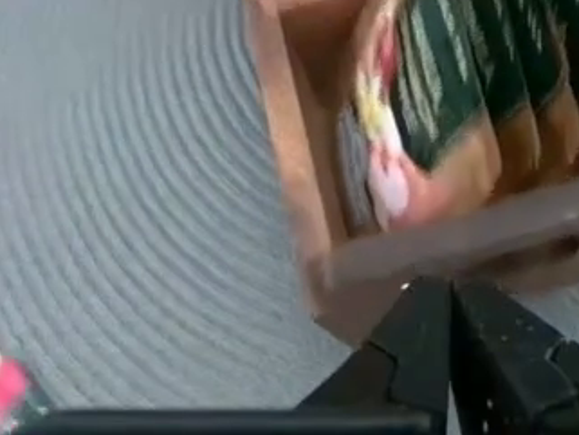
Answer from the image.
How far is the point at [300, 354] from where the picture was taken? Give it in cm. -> about 17.1 centimetres
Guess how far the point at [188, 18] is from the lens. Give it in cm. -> about 22.5 centimetres
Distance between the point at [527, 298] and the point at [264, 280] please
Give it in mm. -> about 78 millimetres
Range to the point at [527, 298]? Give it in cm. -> about 15.7 centimetres
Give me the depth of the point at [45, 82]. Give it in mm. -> about 233 millimetres
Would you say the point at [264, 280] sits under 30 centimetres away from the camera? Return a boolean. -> true
